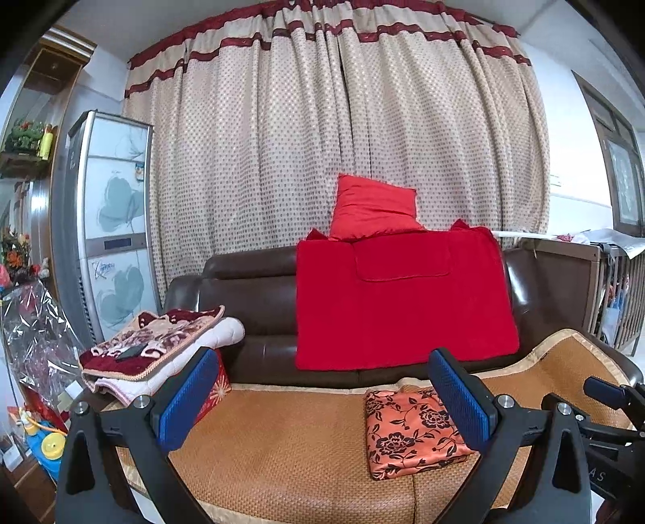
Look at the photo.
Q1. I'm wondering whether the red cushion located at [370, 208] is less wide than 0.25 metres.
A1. No.

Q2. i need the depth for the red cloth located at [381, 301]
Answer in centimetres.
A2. 93.0 centimetres.

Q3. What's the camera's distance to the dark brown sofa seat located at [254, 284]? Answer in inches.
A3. 39.7 inches.

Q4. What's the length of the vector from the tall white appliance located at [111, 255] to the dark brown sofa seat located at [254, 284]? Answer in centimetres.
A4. 78.5 centimetres.

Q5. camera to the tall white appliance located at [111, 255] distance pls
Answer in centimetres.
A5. 89.6 centimetres.

